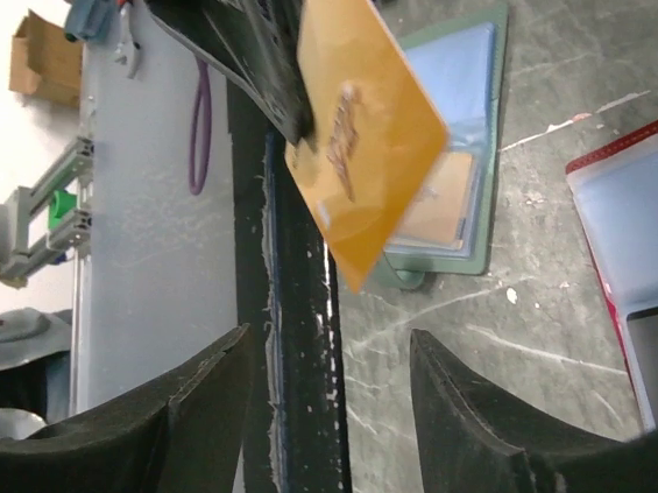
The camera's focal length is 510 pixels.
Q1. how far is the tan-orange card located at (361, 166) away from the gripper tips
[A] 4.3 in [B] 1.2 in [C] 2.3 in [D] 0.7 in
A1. [C]

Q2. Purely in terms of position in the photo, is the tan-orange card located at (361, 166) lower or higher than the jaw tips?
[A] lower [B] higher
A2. [B]

